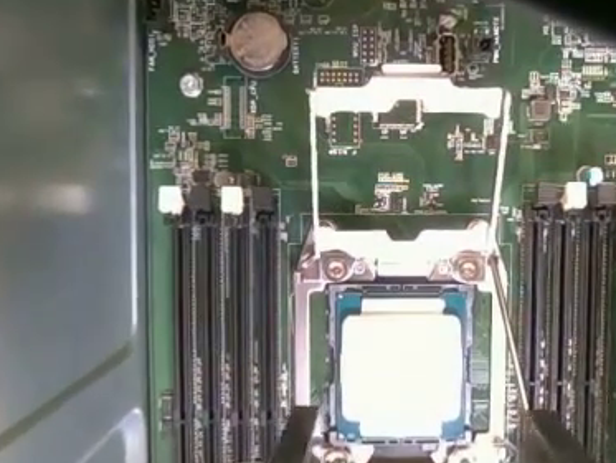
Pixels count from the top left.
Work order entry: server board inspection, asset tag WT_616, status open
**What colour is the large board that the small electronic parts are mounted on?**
The board is green.

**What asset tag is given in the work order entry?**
WT_616

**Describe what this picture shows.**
A computer motherboard is seen from above, with a processor in its open socket, memory slots on both sides, and dark gripper jaws at the bottom edge.

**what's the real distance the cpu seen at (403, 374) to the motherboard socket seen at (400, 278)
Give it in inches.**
1.3

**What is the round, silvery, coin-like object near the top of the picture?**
It is a coin cell battery.

